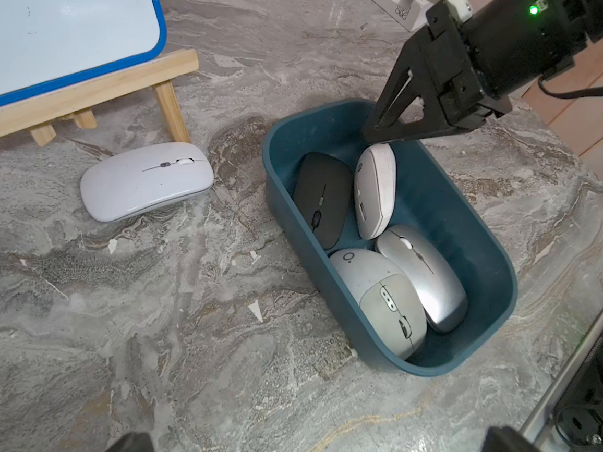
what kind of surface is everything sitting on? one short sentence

Everything is on a grey, marble-patterned surface.

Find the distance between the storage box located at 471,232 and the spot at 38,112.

A string stretched from the storage box located at 471,232 to the spot at 38,112 would measure 362 millimeters.

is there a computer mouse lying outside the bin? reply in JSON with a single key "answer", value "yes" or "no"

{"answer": "yes"}

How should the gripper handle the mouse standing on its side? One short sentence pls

Grip it gently by its sides and avoid squeezing the buttons or scroll wheel.

